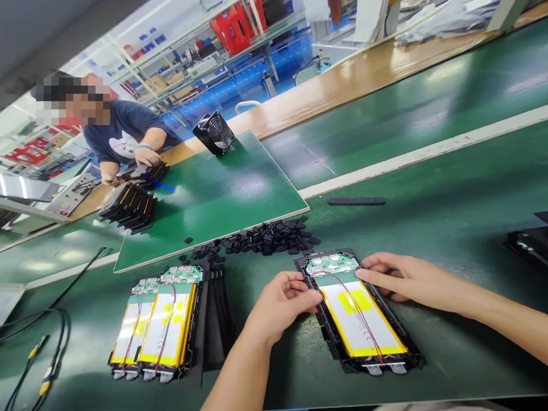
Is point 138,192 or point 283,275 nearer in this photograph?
point 283,275

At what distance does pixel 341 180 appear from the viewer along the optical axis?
46.8 centimetres

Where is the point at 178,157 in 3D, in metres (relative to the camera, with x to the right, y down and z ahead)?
(-0.527, -0.351, 0.938)

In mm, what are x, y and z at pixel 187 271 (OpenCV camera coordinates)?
(-148, 151, 294)

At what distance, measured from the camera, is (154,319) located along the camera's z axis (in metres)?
0.250

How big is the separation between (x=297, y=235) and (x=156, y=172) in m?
0.730

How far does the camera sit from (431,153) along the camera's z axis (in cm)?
44.6

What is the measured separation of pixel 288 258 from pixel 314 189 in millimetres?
227

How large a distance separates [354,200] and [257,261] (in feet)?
0.906

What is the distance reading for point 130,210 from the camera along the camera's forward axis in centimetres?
51.8

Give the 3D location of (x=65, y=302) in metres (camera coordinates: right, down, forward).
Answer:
(-0.673, 0.419, 0.498)

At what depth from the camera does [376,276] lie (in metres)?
0.272

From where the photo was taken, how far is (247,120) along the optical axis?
124.72 inches

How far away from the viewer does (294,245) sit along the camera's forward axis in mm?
389

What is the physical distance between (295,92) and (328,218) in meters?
2.368

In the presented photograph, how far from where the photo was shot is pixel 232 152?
0.753 metres

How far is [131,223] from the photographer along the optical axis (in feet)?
1.793

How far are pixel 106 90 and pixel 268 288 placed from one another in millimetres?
1388

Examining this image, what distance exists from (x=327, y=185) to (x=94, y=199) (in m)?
1.498
